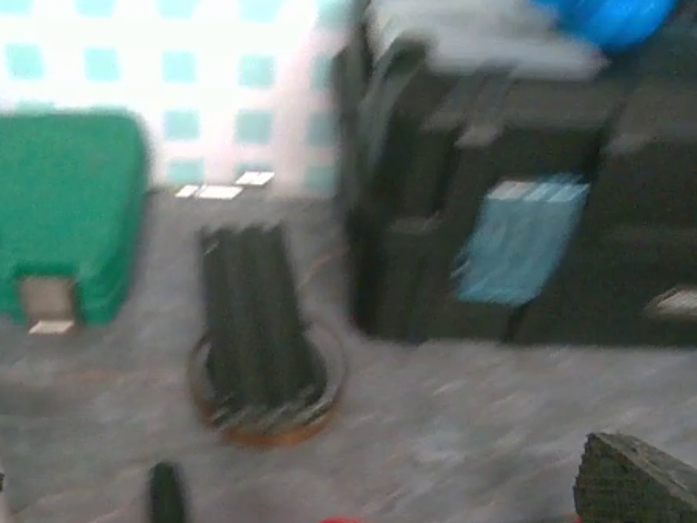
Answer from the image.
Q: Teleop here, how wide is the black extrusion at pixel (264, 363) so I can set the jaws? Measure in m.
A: Around 0.055 metres across.
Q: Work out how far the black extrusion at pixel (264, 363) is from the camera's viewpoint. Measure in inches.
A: About 13.4 inches from the camera.
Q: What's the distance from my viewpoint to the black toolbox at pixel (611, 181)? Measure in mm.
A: 299 millimetres from the camera.
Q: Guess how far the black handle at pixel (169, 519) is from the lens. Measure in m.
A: Depth: 0.293 metres.
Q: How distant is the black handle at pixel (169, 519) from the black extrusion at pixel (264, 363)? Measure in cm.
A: That's roughly 9.3 centimetres.
